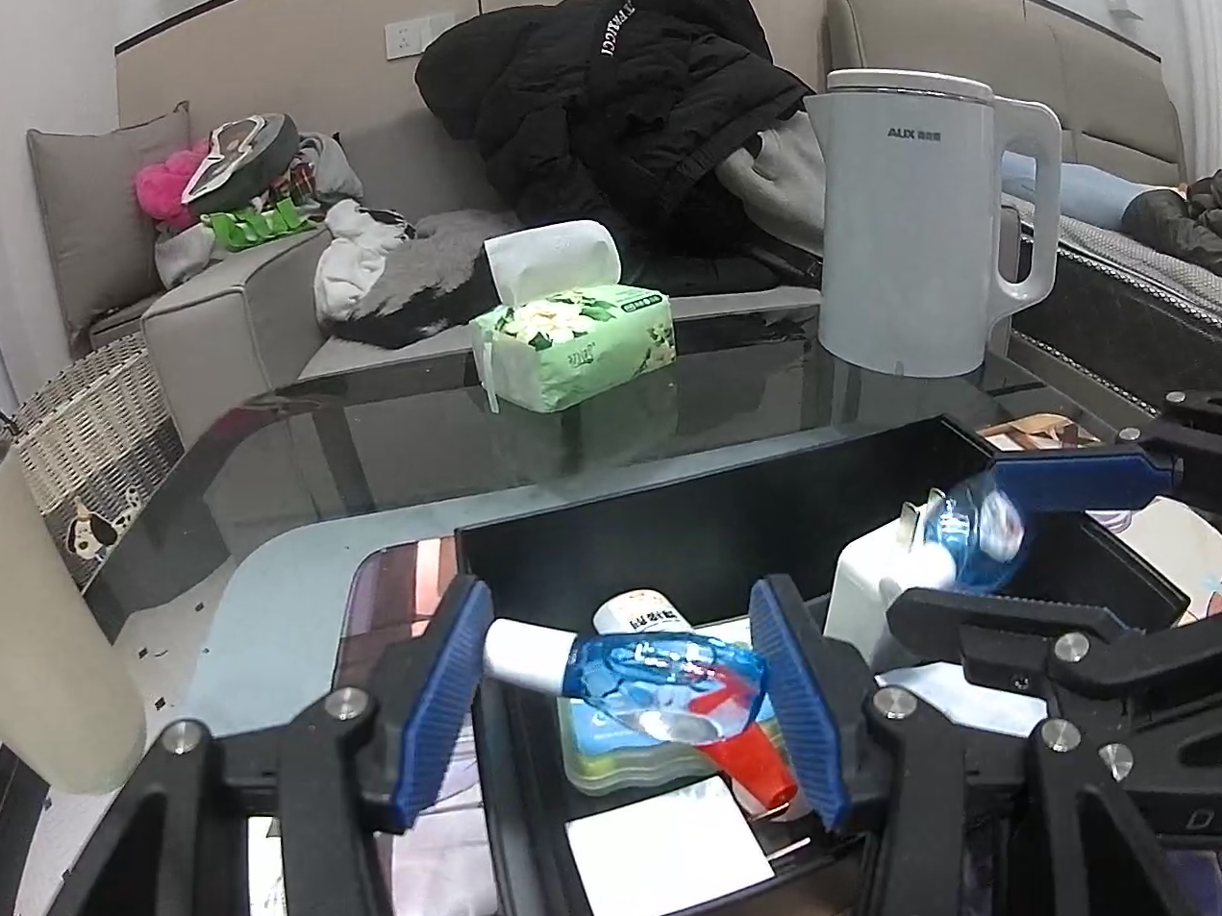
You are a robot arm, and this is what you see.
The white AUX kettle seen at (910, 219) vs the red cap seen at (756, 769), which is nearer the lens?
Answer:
the red cap
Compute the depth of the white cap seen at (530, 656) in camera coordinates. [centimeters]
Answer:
10.8 cm
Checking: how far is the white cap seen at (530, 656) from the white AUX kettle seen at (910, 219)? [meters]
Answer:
0.385 m
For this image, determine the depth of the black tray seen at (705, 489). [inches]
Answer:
7.0 in
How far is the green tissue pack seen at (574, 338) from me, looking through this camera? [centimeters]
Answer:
36.7 cm
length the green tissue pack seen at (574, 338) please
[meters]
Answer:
0.141 m
